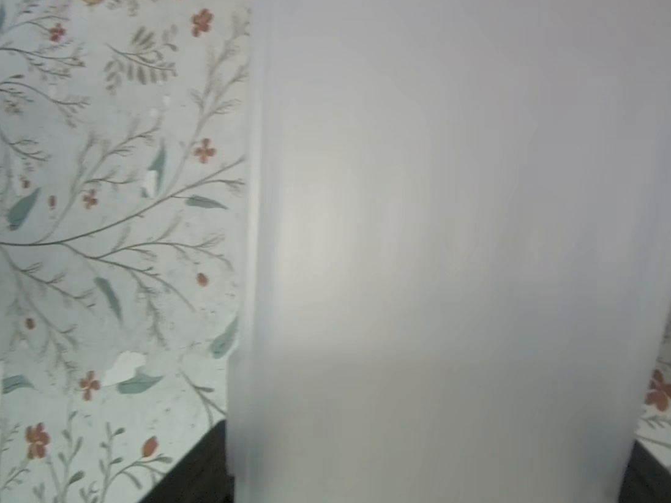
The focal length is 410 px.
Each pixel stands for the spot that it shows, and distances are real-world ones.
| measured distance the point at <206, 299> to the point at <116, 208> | 9 cm |
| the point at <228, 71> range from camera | 25 cm |
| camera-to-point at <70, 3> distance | 32 cm |
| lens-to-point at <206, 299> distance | 24 cm |
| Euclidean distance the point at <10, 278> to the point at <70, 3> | 18 cm |
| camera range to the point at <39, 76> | 33 cm |
